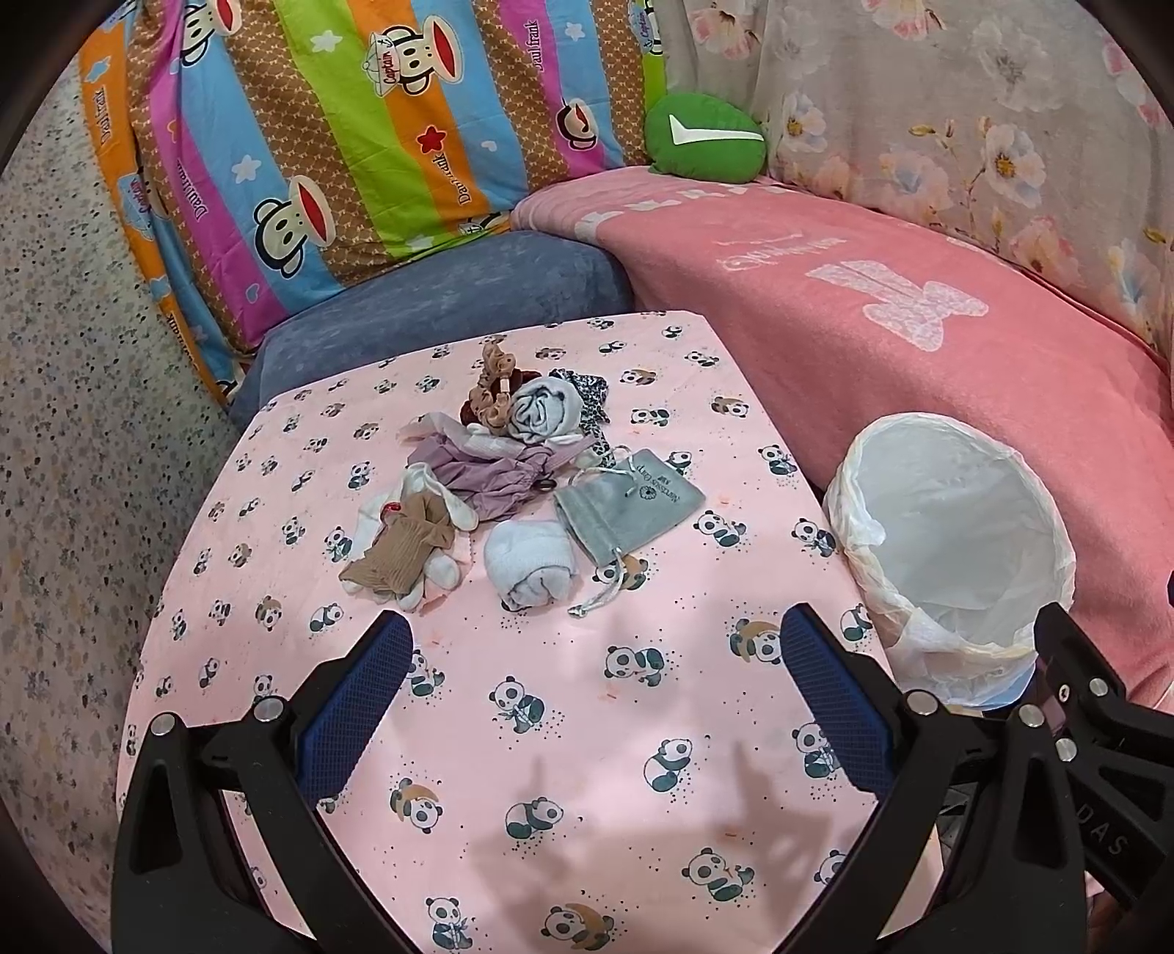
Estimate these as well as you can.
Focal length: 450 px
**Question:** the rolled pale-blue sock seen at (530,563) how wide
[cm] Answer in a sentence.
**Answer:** From the image, the width of the rolled pale-blue sock seen at (530,563) is estimated at 5.7 cm.

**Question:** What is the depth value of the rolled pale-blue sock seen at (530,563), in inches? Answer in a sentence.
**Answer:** The camera sees the rolled pale-blue sock seen at (530,563) at a depth of 10.2 in.

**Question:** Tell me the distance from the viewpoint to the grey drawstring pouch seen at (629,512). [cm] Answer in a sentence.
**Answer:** Seen from the camera, the grey drawstring pouch seen at (629,512) lies at a depth of 32.0 cm.

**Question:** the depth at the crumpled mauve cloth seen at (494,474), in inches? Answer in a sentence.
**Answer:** The crumpled mauve cloth seen at (494,474) lies at roughly 12.9 in from the camera.

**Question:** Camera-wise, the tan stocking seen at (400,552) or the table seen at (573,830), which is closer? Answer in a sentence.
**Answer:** Of the table seen at (573,830) and the tan stocking seen at (400,552), the one nearer the lens is the table.

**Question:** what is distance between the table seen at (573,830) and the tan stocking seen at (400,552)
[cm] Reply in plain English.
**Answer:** Straight-line distance, the table seen at (573,830) to the tan stocking seen at (400,552): 20.5 cm.

